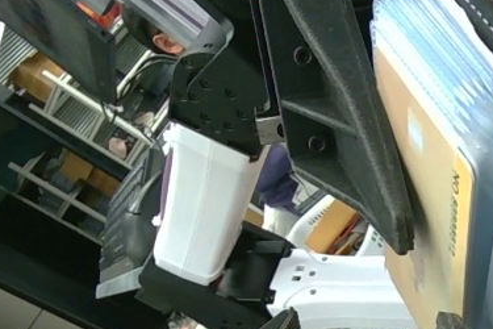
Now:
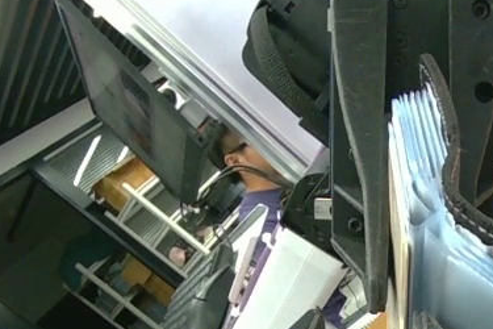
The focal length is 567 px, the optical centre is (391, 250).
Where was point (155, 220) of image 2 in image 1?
[87, 109]
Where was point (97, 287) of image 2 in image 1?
[37, 186]
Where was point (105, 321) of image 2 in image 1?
[53, 220]
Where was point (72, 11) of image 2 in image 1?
out of view
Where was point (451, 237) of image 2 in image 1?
moved
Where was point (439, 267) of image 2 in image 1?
moved
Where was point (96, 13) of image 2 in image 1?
out of view
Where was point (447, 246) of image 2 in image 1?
moved
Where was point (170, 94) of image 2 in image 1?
out of view
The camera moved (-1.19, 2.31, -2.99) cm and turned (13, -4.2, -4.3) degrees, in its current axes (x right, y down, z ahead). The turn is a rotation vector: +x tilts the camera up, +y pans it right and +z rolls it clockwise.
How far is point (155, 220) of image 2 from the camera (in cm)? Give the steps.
In image 1: (87, 109)
Lens distortion: small
With the camera's turn undone = (87, 109) rotated by (-13, 4.2, 4.3) degrees = (153, 224)
Disparity in y = 224 − 220 = 4 px, too small to triangulate
Depth ≈ 418.6 cm
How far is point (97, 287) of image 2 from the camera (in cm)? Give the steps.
In image 1: (37, 186)
Lens distortion: small
With the camera's turn undone = (37, 186) rotated by (-13, 4.2, 4.3) degrees = (95, 291)
Disparity in y = 291 − 287 = 4 px, too small to triangulate
Depth ≈ 427.7 cm
